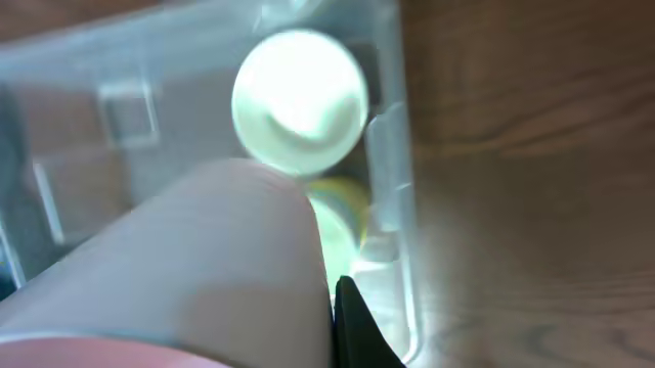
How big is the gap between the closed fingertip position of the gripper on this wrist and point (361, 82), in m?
0.21

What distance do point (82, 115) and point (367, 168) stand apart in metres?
0.38

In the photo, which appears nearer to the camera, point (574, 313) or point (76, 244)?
point (574, 313)

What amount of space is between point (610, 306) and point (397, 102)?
0.932ft

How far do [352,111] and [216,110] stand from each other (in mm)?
163

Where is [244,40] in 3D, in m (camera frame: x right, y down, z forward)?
(-0.086, -0.152, 0.353)

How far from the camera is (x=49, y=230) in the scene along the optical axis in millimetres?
483

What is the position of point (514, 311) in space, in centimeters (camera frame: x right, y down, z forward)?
(19.7, 13.4, 34.1)

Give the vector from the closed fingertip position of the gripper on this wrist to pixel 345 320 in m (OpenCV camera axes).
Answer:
(0.004, -0.007, -0.028)

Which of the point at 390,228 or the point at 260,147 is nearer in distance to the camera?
the point at 260,147

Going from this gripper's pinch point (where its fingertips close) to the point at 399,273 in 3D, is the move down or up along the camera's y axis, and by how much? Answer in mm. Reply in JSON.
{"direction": "down", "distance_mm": 65}

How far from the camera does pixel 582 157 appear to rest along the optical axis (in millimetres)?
297

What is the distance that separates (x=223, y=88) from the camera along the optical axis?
37.0cm

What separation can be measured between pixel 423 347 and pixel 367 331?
1.205 ft

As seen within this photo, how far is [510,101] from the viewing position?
11.93 inches

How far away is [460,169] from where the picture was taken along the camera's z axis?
0.33 metres

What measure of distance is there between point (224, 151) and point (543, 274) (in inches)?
14.24

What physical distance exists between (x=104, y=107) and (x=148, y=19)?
0.13 meters

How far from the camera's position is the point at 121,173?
43.4 cm

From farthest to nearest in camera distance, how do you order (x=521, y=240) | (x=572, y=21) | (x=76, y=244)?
(x=76, y=244)
(x=521, y=240)
(x=572, y=21)

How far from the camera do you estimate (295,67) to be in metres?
0.31

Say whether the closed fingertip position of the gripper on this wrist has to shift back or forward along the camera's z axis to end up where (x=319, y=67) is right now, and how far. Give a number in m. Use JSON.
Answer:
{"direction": "forward", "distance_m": 0.217}

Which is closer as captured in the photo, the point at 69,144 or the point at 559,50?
the point at 559,50

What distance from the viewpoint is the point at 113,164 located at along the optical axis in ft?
1.42

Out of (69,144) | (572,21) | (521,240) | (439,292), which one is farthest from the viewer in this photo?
(69,144)

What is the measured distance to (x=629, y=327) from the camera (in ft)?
1.04

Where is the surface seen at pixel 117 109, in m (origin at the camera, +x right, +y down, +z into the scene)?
(-0.261, -0.092, 0.414)
